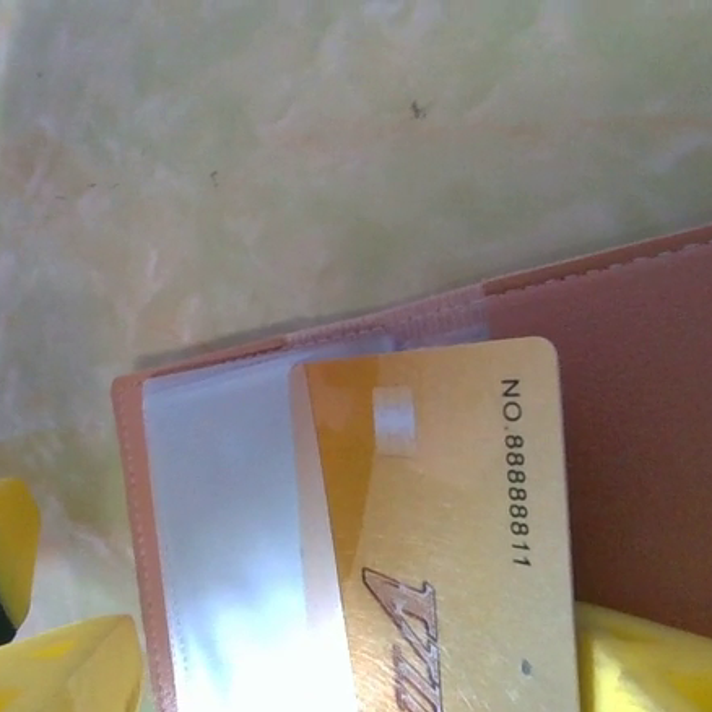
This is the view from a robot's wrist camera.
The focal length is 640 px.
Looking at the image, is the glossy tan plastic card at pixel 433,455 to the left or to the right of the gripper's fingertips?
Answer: right
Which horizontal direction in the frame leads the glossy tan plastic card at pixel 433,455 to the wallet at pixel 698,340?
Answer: right
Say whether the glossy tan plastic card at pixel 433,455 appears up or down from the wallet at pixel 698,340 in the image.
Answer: down
